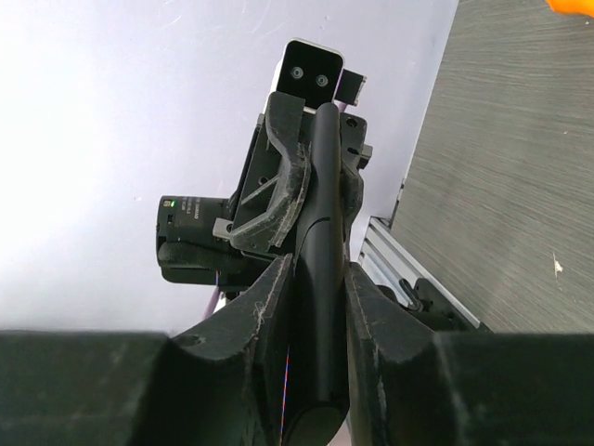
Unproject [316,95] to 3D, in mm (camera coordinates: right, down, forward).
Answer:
(14, -90, 282)

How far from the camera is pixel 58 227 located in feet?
2.123

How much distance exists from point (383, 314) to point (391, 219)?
630mm

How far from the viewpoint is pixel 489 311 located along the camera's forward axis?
42.8 centimetres

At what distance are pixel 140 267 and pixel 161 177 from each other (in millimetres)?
163

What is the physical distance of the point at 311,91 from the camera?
28.0cm

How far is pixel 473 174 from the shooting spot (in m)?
0.482

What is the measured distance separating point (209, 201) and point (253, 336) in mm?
243

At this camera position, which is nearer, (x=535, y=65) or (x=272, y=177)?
(x=272, y=177)

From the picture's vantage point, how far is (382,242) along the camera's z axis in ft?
2.259

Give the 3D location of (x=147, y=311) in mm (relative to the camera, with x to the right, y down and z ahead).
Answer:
(-265, 158, 731)

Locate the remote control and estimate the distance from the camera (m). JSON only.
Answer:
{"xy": [321, 213], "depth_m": 0.141}

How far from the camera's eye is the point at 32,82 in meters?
0.567

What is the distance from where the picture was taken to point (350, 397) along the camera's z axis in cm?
10.4

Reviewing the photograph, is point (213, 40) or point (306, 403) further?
point (213, 40)

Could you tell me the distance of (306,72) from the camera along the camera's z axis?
0.900ft

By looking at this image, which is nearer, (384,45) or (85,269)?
(384,45)

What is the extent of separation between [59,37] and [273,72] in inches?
11.24
